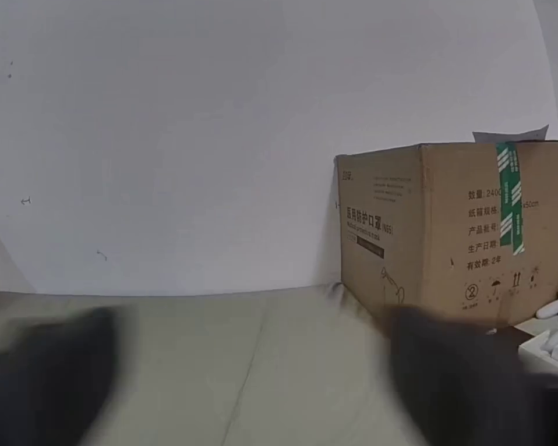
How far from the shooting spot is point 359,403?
58.1 centimetres

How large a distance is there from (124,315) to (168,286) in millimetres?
247

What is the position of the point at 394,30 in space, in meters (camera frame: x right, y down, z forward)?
(0.526, -0.814, 1.221)

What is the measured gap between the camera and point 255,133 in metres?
1.20

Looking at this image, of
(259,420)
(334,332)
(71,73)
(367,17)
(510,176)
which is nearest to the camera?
(259,420)

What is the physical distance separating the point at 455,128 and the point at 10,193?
1960 mm

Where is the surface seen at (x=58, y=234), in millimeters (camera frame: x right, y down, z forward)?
(-868, 75, 1126)

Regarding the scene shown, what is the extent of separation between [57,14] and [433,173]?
59.34 inches

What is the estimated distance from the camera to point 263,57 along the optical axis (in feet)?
3.80

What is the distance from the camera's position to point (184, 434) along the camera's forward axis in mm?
503

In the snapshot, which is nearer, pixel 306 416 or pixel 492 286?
pixel 306 416

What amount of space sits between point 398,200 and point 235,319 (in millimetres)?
596

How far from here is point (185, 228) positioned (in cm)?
120.5

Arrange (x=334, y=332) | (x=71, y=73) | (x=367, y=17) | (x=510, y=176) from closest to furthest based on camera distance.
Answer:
(x=510, y=176) → (x=334, y=332) → (x=71, y=73) → (x=367, y=17)

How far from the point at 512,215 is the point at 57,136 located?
5.030 ft

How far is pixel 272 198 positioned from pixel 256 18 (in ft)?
2.36

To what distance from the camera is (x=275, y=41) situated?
3.787ft

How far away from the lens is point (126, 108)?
1103mm

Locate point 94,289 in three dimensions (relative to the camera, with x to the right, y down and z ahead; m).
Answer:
(-0.726, 0.288, 1.178)

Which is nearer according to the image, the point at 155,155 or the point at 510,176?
the point at 510,176

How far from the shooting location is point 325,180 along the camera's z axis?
126.4 cm

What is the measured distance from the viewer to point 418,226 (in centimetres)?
70.8
